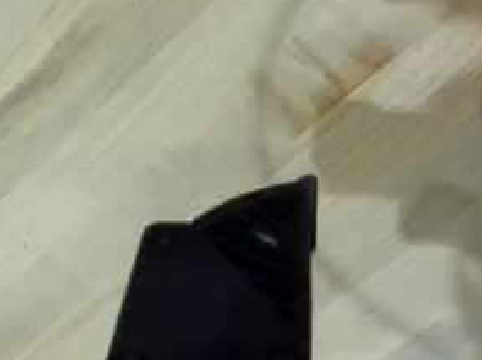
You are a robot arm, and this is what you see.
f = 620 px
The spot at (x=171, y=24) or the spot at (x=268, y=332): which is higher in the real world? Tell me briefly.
The one that's higher is the spot at (x=268, y=332).
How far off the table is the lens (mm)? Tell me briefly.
The lens's height over the table is 345 millimeters.
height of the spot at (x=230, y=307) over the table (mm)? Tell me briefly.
Relative to the table, the height of the spot at (x=230, y=307) is 246 millimeters.
